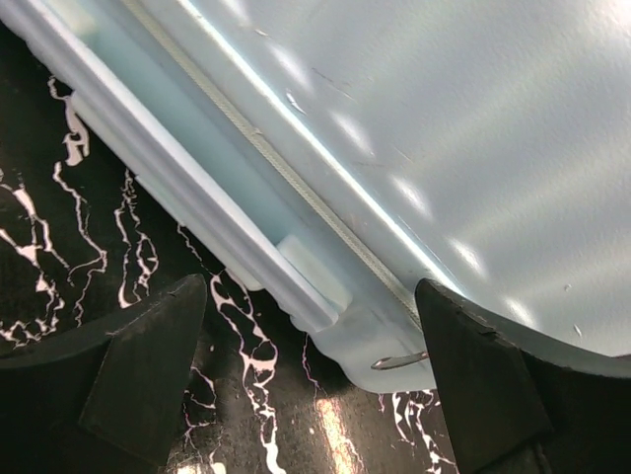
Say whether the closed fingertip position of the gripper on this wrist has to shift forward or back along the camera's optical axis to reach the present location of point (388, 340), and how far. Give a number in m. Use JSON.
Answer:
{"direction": "forward", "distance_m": 0.048}

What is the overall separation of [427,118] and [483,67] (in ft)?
0.071

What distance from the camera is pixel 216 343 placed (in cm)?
24.1

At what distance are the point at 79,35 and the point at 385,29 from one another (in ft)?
0.487

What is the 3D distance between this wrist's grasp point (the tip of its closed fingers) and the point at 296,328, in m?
0.133

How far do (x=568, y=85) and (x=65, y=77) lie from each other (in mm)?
219

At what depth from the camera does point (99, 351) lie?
7.6cm

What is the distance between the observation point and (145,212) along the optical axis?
9.81 inches

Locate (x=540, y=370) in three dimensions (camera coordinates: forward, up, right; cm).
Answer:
(7.2, -2.4, 4.2)

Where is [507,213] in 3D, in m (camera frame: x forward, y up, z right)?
(0.124, 0.009, 0.062)

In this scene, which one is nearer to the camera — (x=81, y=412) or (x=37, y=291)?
(x=81, y=412)

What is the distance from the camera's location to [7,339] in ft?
0.620

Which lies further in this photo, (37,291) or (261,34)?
(37,291)

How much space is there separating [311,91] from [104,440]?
4.61 inches

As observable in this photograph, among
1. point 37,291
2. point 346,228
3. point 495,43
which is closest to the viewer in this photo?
point 495,43

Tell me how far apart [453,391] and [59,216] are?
8.93 inches

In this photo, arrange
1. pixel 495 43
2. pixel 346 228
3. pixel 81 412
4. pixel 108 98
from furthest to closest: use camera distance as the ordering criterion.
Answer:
pixel 108 98, pixel 346 228, pixel 495 43, pixel 81 412

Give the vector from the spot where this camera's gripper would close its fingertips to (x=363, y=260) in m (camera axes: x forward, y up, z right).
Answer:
(0.014, 0.011, 0.022)

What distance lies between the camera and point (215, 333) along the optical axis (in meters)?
0.243

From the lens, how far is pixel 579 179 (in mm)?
107

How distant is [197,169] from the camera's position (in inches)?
7.06

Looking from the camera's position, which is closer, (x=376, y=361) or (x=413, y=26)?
(x=413, y=26)

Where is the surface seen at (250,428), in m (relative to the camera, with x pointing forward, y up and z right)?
(0.233, -0.114, -0.040)

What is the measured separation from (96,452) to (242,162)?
0.415 feet

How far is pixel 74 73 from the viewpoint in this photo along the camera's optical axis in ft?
0.606

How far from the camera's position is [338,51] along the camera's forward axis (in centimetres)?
12.3

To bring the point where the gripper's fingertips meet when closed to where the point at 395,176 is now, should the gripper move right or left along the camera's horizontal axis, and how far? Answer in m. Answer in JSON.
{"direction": "right", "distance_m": 0.030}
